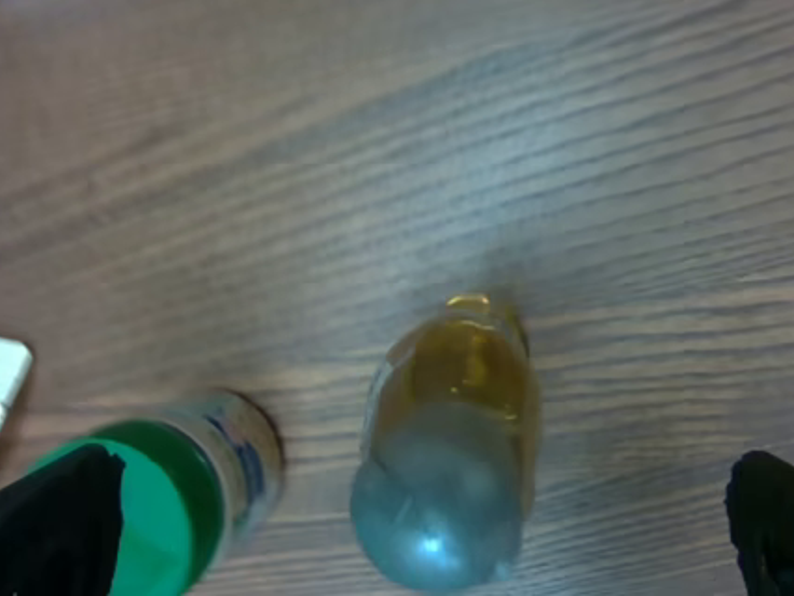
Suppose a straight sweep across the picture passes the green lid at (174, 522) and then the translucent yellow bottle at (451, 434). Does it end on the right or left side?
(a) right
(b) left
(a)
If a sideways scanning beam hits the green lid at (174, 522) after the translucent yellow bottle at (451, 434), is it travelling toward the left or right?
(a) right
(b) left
(b)
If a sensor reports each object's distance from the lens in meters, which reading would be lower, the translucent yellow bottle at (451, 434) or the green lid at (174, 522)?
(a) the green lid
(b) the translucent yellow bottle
(b)
